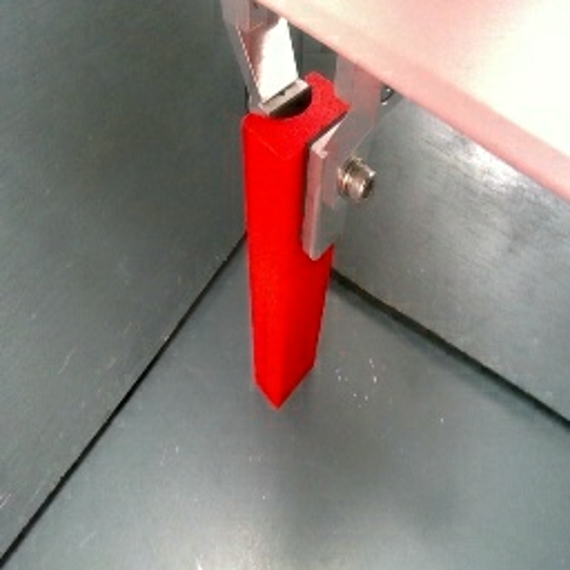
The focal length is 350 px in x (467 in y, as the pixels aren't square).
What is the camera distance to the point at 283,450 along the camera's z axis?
0.219 meters

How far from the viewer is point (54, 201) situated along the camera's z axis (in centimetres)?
20.6

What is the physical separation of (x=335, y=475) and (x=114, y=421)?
14.4cm

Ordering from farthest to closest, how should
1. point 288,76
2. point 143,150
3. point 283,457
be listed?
1. point 143,150
2. point 283,457
3. point 288,76

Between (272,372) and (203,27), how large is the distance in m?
0.208

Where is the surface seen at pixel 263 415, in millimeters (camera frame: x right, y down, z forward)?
(-10, 63, 229)

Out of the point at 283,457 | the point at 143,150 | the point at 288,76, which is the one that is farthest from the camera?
the point at 143,150

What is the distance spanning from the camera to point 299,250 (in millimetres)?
154

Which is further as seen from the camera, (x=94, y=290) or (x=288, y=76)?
(x=94, y=290)

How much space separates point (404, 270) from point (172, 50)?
208mm

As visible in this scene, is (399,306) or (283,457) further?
(399,306)

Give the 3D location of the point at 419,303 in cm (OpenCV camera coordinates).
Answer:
(10.1, 0.9, 24.8)

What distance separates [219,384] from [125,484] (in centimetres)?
7.2

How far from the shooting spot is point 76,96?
215 millimetres

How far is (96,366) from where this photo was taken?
8.54 inches

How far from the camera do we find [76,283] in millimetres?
212

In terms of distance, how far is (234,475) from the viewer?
21.2 centimetres

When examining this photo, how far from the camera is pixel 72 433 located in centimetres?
20.7

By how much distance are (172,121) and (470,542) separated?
0.279 metres

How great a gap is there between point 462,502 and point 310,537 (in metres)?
0.092

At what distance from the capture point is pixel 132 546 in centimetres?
19.4

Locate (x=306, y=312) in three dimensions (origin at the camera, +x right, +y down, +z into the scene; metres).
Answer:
(0.015, 0.010, 0.190)

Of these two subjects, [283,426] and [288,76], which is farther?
[283,426]
